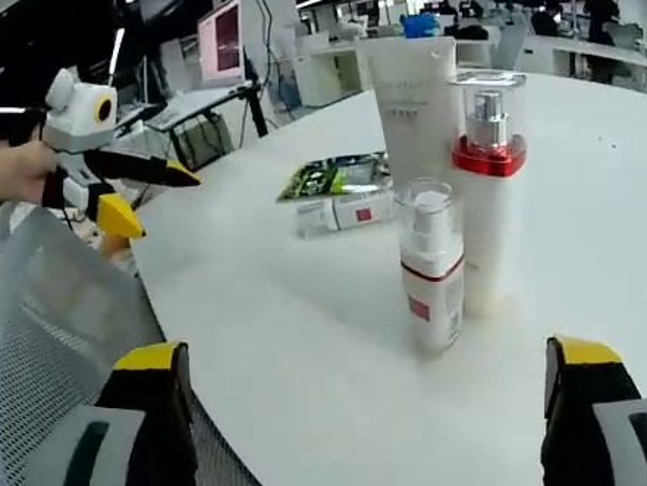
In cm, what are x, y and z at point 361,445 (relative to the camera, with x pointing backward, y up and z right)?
(-16.3, -12.7, 1.9)

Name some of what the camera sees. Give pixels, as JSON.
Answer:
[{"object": "grey mesh-backed chair", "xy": [27, 339]}]

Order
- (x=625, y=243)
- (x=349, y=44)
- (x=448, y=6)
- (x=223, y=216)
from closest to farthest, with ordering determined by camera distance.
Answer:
(x=625, y=243) < (x=223, y=216) < (x=349, y=44) < (x=448, y=6)

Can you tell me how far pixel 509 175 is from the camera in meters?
0.135

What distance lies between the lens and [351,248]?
31.6 cm

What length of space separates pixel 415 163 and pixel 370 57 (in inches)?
2.90

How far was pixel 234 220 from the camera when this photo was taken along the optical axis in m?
0.428

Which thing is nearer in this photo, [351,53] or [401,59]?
[401,59]

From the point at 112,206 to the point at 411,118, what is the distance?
0.246 meters

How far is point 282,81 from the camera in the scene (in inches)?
151.11

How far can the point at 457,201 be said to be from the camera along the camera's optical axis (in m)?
0.133

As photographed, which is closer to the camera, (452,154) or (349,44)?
(452,154)

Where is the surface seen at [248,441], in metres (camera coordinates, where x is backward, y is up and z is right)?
(-0.181, -0.139, -0.057)

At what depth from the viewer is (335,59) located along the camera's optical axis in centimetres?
346.2

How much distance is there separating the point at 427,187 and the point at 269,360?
7.06 inches

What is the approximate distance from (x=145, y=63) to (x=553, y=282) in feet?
5.496

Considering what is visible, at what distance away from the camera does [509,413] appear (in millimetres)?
145

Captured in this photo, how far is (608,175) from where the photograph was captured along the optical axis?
0.272 m
